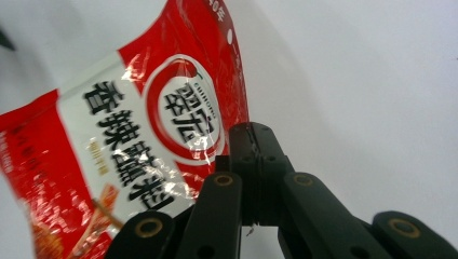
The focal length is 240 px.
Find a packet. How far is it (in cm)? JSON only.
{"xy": [111, 145], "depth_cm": 16.9}
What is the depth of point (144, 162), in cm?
16.5
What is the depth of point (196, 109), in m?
0.169
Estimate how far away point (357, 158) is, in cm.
15.6
